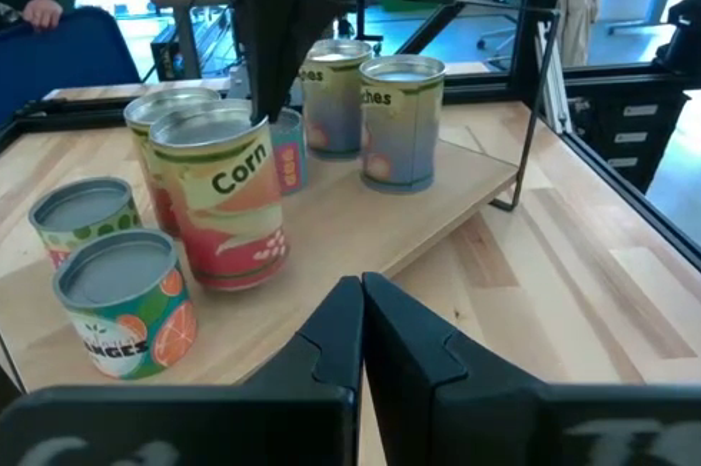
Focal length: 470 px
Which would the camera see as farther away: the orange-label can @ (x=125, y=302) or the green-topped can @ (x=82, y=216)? the green-topped can
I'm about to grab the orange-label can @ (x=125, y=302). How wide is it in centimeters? 6.0 cm
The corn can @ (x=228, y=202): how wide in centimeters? 6.8 cm
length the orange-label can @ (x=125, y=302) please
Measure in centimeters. 8.6 cm
